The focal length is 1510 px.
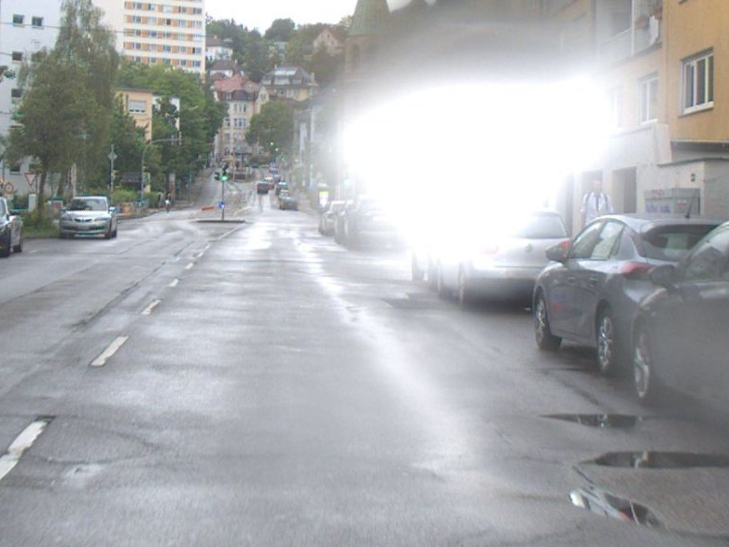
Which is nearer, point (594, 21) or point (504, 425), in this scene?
point (504, 425)

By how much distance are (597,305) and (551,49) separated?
144 feet

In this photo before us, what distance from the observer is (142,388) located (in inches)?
451

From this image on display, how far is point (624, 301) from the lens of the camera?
13.6m

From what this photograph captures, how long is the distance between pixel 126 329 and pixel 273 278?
9.44 metres

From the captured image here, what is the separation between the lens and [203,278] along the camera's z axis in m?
24.8

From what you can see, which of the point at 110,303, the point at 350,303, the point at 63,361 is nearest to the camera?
the point at 63,361

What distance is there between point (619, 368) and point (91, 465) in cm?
655

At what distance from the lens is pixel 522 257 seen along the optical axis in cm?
2142

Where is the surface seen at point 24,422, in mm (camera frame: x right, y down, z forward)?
(-2186, 913, 9696)

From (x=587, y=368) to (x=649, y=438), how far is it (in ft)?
13.6

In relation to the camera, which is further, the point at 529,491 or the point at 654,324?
the point at 654,324

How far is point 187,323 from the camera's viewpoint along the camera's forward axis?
16878 mm

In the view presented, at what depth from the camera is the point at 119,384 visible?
11539mm

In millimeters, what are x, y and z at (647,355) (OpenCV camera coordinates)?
(2237, 615, 12052)

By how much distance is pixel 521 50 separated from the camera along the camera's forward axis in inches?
2654

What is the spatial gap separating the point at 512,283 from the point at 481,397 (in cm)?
997

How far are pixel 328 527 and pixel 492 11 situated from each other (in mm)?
66531

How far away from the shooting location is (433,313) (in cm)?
1943

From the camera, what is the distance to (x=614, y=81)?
4742cm

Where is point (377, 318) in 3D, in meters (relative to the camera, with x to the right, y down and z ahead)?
(0.15, 0.52, 18.32)

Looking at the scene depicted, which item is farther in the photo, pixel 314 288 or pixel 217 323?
pixel 314 288

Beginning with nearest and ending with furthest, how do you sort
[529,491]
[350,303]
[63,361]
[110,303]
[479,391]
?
[529,491]
[479,391]
[63,361]
[110,303]
[350,303]
